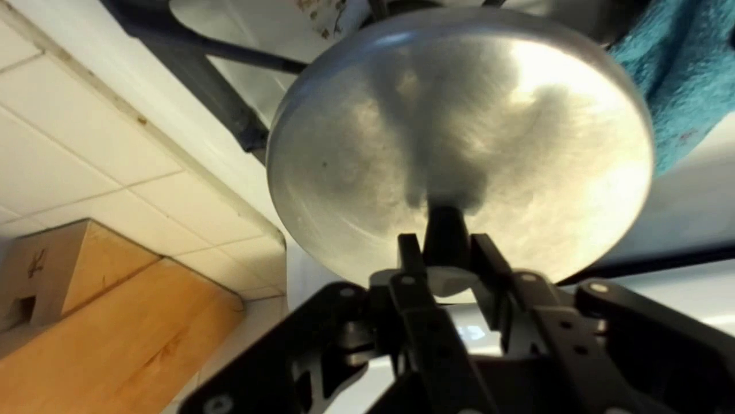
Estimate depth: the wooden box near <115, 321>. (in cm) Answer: 35.8 cm
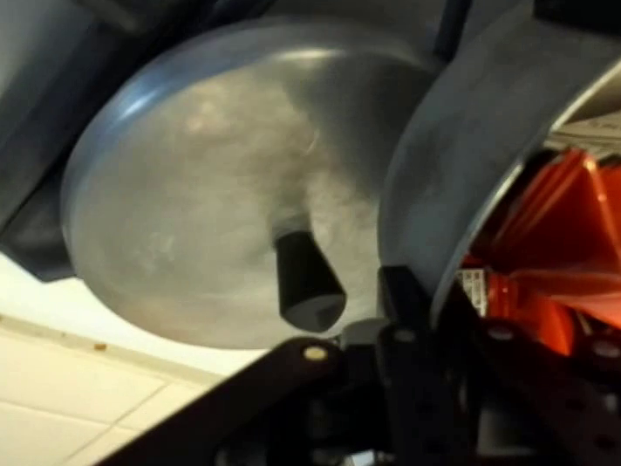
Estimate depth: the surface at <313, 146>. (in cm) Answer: 19.9 cm
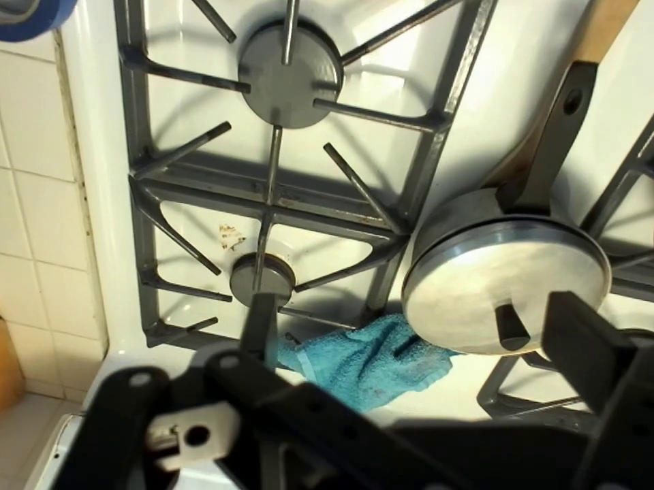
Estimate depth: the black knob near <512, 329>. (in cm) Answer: 36.7 cm
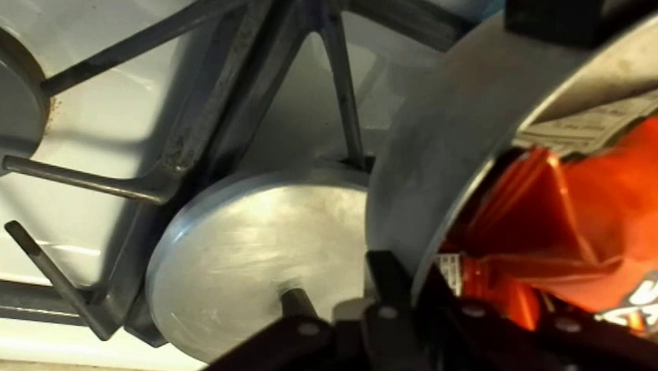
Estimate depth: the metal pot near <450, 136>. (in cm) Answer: 14.5 cm
